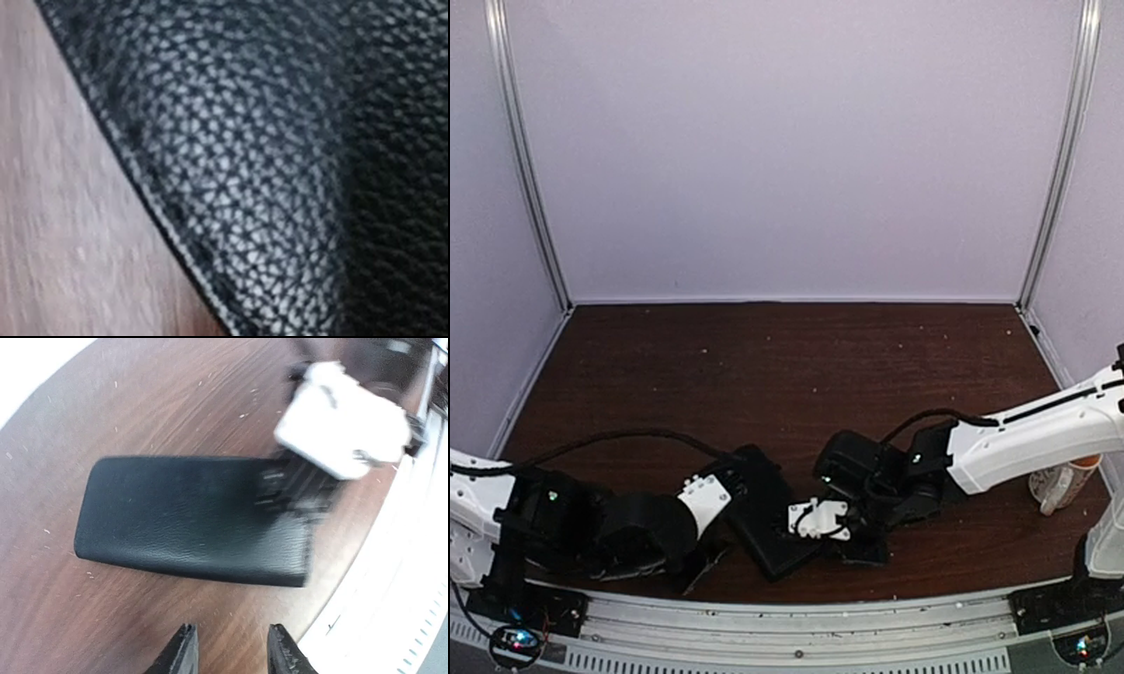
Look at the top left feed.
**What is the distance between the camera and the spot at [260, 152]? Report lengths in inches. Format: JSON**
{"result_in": 2.8}

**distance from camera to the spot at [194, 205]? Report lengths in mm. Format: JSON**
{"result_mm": 71}

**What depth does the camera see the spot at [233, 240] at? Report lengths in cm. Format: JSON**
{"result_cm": 7.1}

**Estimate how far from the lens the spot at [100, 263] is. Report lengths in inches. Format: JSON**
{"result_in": 4.3}

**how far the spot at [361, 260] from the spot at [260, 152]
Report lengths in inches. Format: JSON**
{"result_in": 0.7}

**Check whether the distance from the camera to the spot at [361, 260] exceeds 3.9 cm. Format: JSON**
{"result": true}

